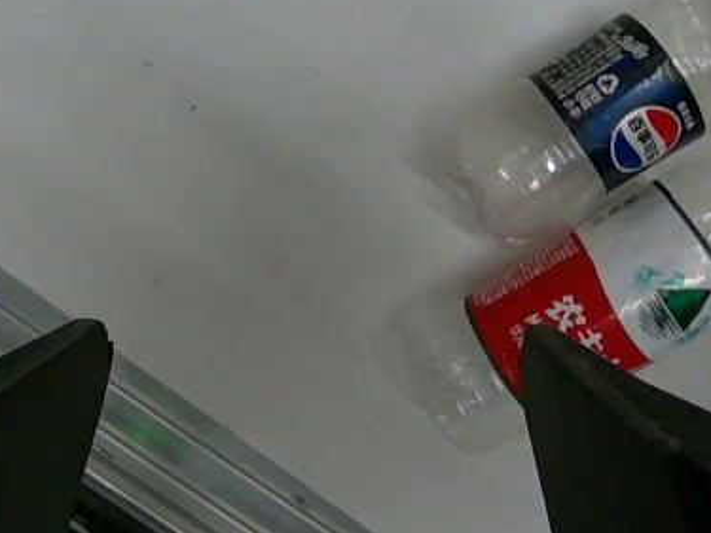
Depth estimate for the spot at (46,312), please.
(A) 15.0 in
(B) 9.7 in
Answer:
(A)
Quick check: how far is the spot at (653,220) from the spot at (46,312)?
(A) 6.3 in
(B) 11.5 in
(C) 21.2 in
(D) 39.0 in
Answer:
(B)
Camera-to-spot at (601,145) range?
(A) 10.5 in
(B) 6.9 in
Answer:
(A)
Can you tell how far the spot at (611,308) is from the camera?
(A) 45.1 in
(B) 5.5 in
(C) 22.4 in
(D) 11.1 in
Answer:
(D)
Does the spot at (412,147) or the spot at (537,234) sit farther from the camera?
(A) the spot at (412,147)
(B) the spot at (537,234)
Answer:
(A)
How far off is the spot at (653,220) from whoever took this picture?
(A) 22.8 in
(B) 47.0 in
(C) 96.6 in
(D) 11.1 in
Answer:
(D)
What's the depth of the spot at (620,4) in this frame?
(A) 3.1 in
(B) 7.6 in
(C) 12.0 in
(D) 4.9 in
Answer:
(C)
